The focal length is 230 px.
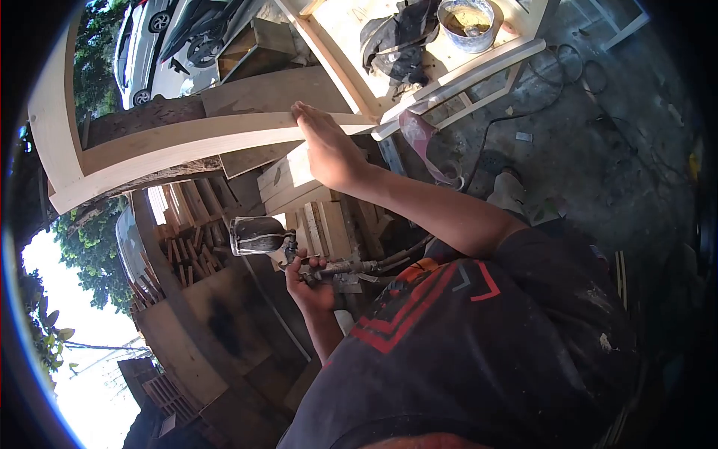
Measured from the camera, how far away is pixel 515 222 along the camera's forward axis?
276 mm

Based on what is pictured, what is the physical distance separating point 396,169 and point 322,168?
3.645ft

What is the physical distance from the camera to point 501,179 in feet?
2.441

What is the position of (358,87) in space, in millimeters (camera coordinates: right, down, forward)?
(-10, -402, 595)

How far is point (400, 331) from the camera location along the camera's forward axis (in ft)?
0.734

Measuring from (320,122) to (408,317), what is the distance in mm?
288

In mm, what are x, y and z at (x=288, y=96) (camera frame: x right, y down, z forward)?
(-435, -757, 1171)

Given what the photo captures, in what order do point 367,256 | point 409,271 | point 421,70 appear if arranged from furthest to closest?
1. point 367,256
2. point 421,70
3. point 409,271

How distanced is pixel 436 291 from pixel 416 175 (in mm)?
1259

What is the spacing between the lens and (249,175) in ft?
4.561

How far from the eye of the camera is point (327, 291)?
449mm

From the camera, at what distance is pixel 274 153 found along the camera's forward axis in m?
1.089

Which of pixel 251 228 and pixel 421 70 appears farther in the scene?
pixel 421 70

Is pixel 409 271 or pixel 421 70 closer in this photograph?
pixel 409 271

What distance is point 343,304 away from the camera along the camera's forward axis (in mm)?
1140

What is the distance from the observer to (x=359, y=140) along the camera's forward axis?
141.9 centimetres

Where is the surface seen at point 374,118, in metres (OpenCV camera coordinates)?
(0.032, -0.272, 0.553)

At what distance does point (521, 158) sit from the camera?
3.346 feet

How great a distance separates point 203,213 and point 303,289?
1.408 m

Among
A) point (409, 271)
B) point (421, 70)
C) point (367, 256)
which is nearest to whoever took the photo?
point (409, 271)

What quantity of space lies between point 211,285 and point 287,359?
2.204 feet

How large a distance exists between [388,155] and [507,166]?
2.367 feet
